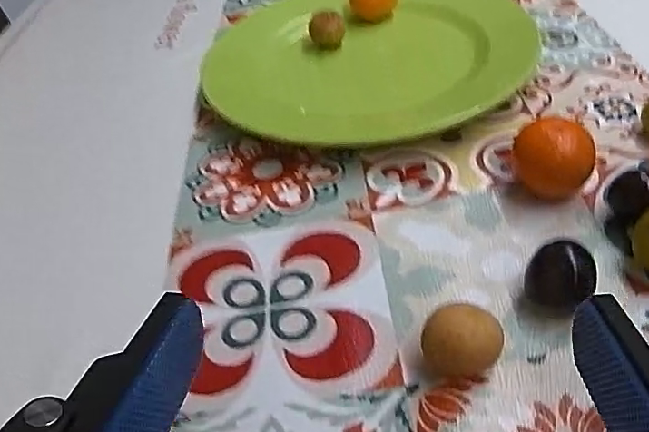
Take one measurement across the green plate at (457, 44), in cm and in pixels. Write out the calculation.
Actual span ≈ 21.2 cm
Edges: (200, 74), (539, 49)
Span in pixels = sqrt((539 - 200)^2 + (74 - 49)^2) = 340 px
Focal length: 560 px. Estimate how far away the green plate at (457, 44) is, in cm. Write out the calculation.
Depth = focal length * actual span / span in pixels = 560 * 21.2 / 340 = 34.9 cm
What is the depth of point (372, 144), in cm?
27.2
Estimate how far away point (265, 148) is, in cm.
30.8
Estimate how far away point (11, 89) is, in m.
0.416
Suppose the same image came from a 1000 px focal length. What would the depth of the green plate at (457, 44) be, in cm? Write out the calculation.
Depth = focal length * actual span / span in pixels = 1000 * 21.2 / 340 = 62.4 cm
